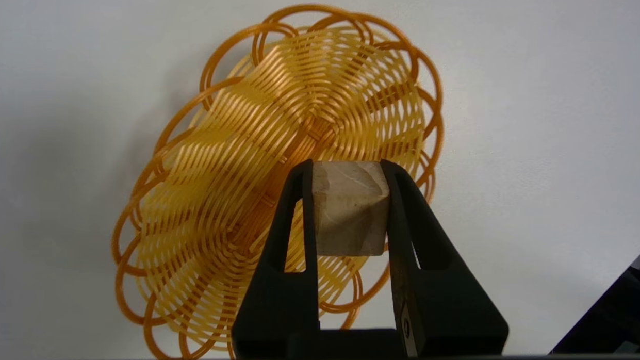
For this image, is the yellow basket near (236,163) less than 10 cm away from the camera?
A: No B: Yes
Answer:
A
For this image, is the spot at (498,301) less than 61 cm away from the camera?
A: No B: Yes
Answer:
B
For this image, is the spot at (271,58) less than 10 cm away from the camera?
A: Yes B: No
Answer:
B
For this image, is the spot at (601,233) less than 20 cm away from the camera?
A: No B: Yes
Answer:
A
